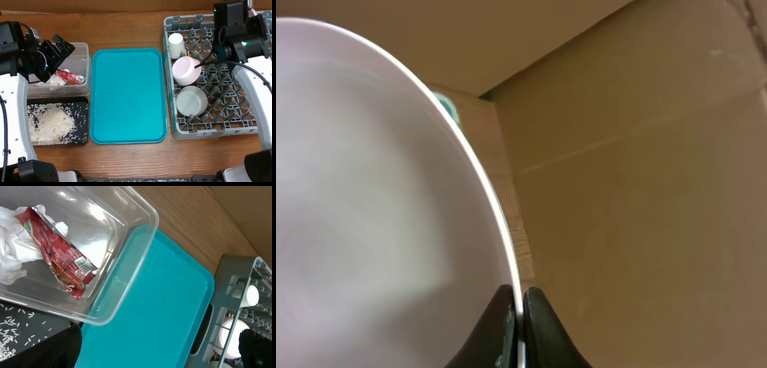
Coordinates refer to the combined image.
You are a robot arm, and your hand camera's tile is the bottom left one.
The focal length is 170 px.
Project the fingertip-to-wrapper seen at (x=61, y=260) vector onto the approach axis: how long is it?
159 mm
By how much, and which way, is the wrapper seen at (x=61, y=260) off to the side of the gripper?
left 149 mm
